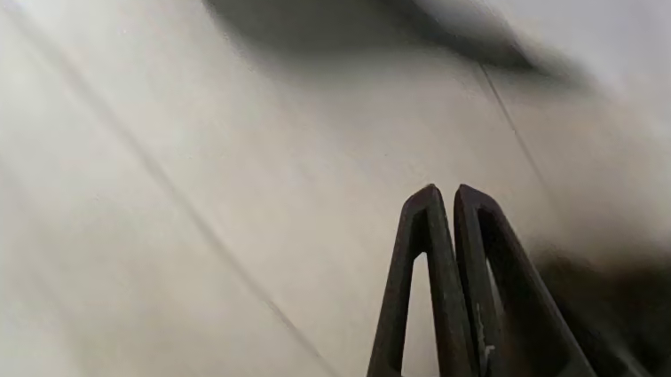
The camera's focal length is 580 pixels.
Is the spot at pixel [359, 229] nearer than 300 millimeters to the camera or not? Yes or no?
no
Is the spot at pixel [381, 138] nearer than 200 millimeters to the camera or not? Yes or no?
no
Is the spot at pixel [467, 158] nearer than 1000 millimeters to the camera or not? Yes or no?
yes
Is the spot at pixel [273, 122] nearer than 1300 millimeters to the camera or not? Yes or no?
yes
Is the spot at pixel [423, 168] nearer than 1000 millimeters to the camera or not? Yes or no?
yes
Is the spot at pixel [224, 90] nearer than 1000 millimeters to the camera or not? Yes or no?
yes
